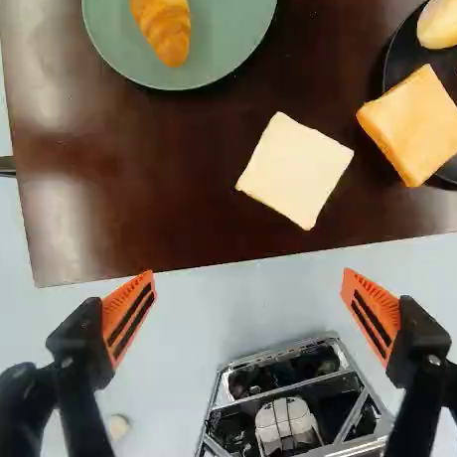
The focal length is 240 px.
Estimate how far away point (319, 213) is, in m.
0.310
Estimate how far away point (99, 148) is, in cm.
32.1
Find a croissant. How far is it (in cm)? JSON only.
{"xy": [160, 7], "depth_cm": 26.7}
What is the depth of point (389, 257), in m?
1.024
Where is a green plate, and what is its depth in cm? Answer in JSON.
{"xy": [230, 10], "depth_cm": 29.7}
